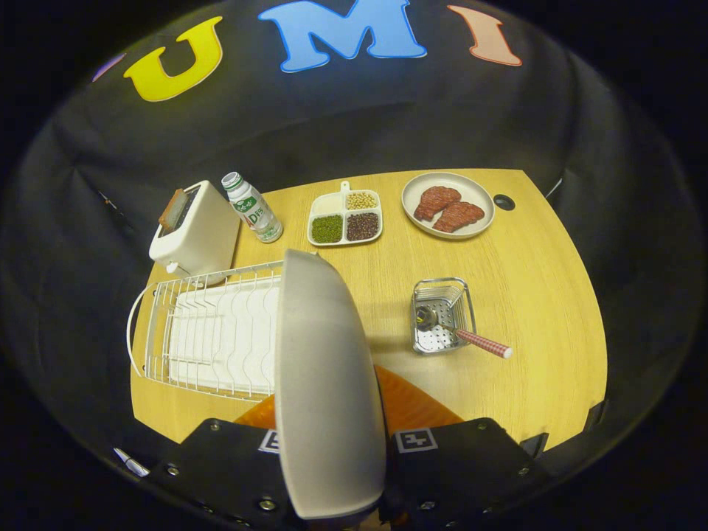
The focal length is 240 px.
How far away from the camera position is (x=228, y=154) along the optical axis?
1.800 feet

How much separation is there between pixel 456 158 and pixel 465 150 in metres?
0.048

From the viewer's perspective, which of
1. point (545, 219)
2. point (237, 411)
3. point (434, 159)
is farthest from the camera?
point (434, 159)

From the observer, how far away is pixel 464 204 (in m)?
0.471

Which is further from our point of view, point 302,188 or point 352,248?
point 302,188

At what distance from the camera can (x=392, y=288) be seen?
41.9 cm

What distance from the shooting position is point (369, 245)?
47.9cm

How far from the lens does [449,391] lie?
0.994 ft

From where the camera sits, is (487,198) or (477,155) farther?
(477,155)

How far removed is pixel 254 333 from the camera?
401 millimetres

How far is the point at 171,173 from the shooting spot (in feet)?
1.763

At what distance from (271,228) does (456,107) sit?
0.606 metres

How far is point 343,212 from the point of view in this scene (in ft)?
1.696

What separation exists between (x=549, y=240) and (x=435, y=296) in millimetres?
327

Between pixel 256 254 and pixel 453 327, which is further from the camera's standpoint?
pixel 256 254

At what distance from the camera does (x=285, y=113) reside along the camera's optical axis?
18.68 inches

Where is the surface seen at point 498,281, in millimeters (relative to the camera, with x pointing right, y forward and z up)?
(263, 385, -30)

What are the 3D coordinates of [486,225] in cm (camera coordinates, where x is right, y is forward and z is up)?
(26.3, 42.6, 9.4)

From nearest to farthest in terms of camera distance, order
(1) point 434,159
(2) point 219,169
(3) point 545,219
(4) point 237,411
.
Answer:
(4) point 237,411 < (3) point 545,219 < (2) point 219,169 < (1) point 434,159

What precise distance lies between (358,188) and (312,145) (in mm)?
197

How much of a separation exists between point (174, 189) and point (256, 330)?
620 millimetres

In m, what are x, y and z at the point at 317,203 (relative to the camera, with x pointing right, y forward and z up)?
(-0.086, 0.550, 0.167)
